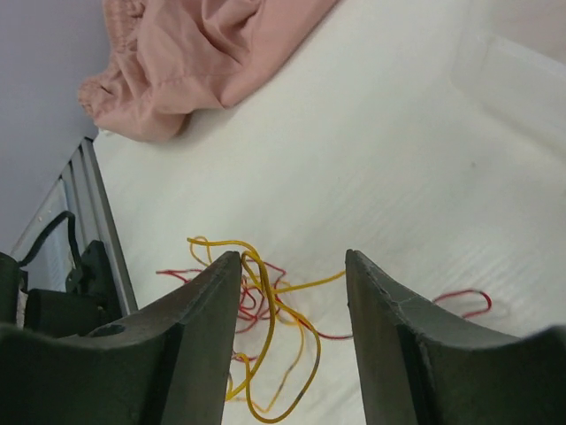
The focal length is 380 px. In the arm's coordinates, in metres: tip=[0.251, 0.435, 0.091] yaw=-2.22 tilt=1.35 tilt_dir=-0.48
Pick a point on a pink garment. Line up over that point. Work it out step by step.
Pink garment: at (199, 49)
Where the gripper would land: (377, 291)
Offset right in the image ≈ -0.127 m
Offset up in the image ≈ 0.216 m
Image right, in the arm's axes = (cos(yaw), sin(yaw)) = (cos(-2.22), sin(-2.22)) = (-0.605, -0.797)
Image up, in the arm's axes = (-sin(yaw), cos(yaw)) = (0.797, -0.605)
Move = offset right × image right + offset up × image up = -0.127 × (-0.605, -0.797) + 0.216 × (0.797, -0.605) = (0.249, -0.029) m
New position = tip + move = (0.251, 0.435) + (0.249, -0.029) = (0.500, 0.406) m
Distance to move = √(0.249² + (-0.029)²) = 0.251 m
Lined up before the move (within 0.02 m)? 0.251 ≥ 0.02, so no
